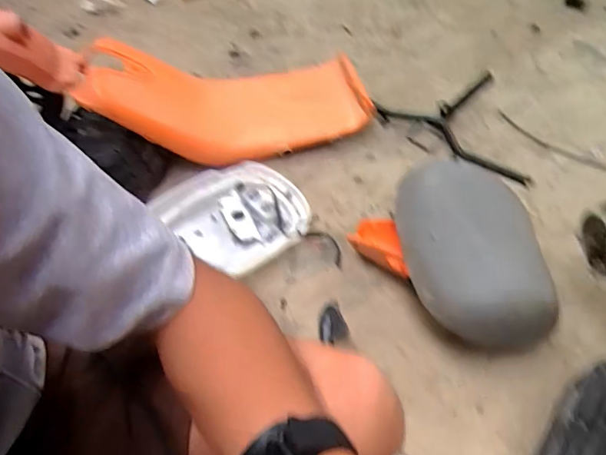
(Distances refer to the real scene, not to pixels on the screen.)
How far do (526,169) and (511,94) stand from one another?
34.0cm

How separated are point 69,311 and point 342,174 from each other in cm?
86.2

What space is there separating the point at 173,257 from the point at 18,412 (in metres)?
0.202

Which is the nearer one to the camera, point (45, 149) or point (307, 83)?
point (45, 149)

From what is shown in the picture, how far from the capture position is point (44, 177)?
256mm

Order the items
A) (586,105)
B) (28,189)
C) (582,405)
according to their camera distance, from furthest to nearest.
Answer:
(586,105) > (582,405) > (28,189)

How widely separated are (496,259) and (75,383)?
0.624 m

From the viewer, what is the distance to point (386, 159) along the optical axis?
112.3cm

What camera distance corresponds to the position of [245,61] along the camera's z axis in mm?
1351

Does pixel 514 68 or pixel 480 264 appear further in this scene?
pixel 514 68

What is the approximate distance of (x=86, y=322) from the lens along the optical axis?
29.5 centimetres

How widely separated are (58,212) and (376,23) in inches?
53.77

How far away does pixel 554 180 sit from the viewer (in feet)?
3.479

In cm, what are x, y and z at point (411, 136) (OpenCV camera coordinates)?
(26.3, -22.1, 116.4)

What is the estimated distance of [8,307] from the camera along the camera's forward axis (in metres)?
0.282

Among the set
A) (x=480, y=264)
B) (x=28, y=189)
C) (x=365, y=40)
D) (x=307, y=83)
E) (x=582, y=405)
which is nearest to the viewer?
(x=28, y=189)

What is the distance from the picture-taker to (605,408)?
59.1 centimetres

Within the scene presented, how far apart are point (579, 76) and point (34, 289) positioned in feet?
4.580

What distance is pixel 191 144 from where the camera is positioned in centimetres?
103.1

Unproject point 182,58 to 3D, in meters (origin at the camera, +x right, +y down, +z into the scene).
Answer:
(-0.347, -0.487, 1.381)

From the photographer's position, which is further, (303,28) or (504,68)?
(303,28)

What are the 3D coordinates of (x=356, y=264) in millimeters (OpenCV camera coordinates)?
(106, 73, 945)

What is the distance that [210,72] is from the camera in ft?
4.529
